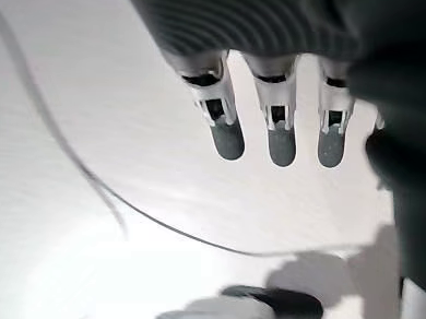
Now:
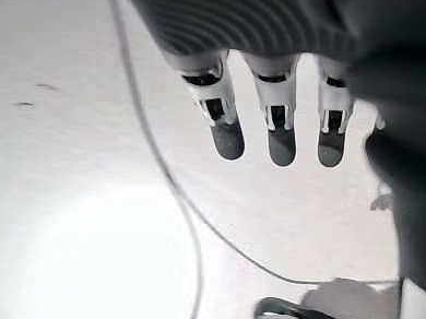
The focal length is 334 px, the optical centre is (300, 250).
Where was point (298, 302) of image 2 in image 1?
[263, 283]
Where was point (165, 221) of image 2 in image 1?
[107, 233]
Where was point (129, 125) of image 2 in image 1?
[48, 145]
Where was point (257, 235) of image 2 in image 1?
[204, 227]
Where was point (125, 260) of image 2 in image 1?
[75, 281]
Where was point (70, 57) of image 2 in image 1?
out of view
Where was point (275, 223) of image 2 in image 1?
[220, 211]
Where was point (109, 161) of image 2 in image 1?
[36, 186]
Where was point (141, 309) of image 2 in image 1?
out of view
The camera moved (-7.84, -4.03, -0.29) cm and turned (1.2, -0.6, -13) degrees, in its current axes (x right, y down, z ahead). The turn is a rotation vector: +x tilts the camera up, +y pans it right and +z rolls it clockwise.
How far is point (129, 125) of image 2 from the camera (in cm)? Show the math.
In image 1: (48, 145)
Lens distortion: too large to triangulate
Depth ≈ 61.7 cm
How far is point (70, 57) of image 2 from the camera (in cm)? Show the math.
In image 1: out of view, so can't triangulate
Depth ≈ 61.1 cm
